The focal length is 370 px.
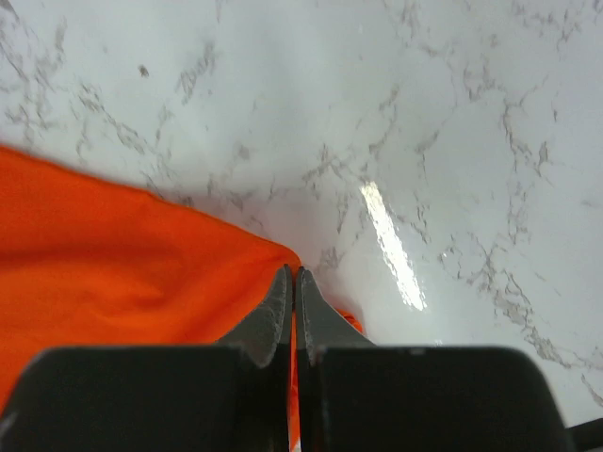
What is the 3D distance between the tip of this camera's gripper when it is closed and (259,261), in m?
0.071

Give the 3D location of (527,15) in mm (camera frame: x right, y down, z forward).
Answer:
(124, -116, 199)

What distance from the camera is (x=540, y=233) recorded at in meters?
0.217

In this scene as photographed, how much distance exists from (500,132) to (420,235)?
0.074 meters

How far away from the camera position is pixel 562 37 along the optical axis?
0.655 feet

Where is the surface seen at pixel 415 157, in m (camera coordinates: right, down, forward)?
(0.068, -0.041, 0.216)

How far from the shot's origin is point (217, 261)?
0.221m

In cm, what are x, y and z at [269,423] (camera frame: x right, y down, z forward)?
(-0.5, 3.1, 5.9)

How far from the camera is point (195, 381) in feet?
0.107

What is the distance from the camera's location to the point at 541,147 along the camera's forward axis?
0.209 metres

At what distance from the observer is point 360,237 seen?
22.5cm

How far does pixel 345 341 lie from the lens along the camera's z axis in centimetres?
7.9

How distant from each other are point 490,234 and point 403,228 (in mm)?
52

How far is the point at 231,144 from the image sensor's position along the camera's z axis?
8.76 inches

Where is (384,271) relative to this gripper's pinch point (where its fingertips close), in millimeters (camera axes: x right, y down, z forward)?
(54, 7, 78)

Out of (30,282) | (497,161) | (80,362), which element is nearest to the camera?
(80,362)

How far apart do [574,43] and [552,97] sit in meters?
0.029

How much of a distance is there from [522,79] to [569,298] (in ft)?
0.438

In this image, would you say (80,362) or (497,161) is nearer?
(80,362)

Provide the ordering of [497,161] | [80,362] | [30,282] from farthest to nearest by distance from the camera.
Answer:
[30,282], [497,161], [80,362]

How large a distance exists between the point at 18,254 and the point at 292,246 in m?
0.176

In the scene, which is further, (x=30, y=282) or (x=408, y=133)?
(x=30, y=282)

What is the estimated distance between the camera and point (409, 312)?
0.230m

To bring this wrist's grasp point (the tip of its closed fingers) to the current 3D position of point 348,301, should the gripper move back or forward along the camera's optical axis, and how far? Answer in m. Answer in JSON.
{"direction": "forward", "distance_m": 0.083}

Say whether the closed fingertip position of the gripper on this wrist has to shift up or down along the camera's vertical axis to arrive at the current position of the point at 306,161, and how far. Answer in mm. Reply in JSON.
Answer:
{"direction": "up", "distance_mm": 60}

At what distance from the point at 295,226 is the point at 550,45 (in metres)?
0.175

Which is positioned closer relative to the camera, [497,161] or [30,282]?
[497,161]
